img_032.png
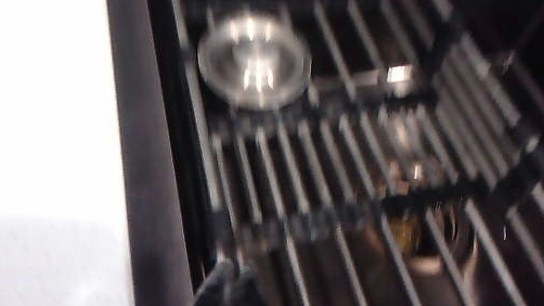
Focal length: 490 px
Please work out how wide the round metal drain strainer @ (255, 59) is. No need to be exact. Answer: about 3 inches
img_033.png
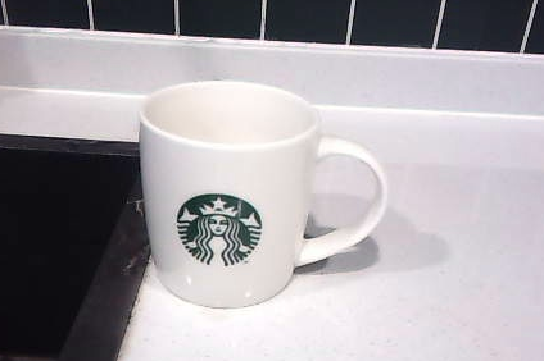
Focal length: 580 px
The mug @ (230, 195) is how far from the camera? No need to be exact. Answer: about 10 inches
